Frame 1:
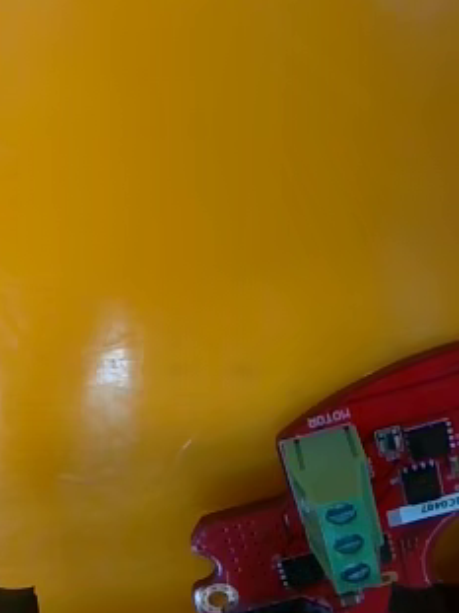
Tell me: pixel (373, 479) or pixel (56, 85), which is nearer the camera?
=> pixel (56, 85)
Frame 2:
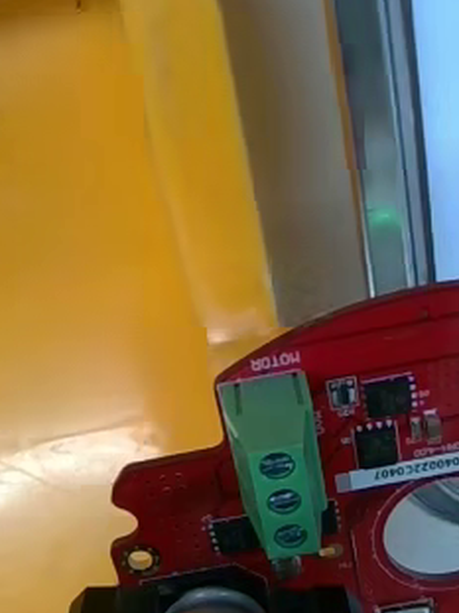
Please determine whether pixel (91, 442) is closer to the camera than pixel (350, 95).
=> No
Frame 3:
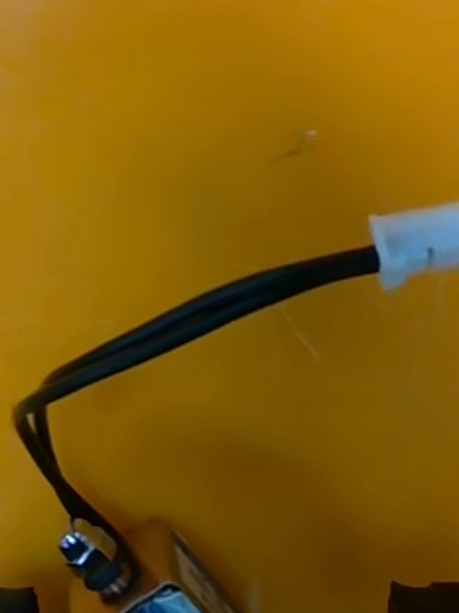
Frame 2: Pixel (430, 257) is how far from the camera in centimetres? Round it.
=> 23
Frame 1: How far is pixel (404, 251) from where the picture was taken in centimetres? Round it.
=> 10
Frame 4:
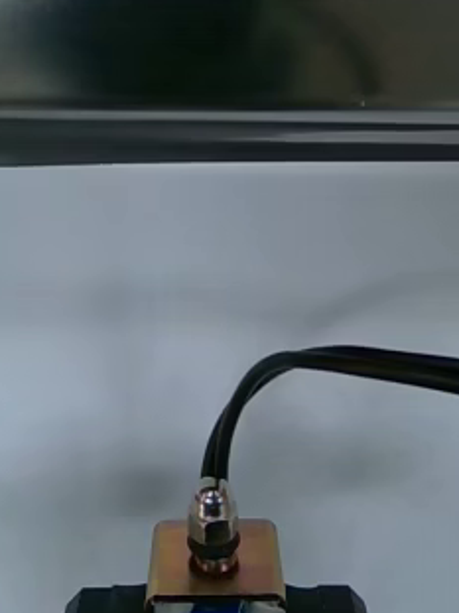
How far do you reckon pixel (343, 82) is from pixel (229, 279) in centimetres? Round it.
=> 4
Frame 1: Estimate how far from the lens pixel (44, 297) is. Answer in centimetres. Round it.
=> 10
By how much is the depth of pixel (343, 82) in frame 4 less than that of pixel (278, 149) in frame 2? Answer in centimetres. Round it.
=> 15
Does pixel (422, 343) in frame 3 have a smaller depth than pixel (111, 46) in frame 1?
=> No
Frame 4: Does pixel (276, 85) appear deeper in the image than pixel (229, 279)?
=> No
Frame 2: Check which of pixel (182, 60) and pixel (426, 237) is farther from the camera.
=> pixel (426, 237)
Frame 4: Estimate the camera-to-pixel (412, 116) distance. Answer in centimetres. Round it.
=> 7
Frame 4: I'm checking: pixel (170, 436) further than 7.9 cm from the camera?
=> Yes
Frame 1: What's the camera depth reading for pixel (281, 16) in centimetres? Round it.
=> 8
